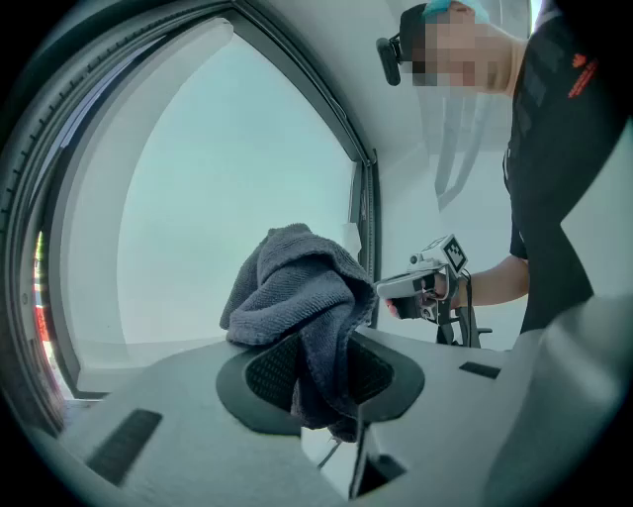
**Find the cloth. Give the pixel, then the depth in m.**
(297, 291), 0.079 m

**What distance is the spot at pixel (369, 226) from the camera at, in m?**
0.629 m

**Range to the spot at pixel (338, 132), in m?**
0.518 m

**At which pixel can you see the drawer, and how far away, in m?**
This photo doesn't show any drawer.

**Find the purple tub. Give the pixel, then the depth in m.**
I don't see a purple tub.

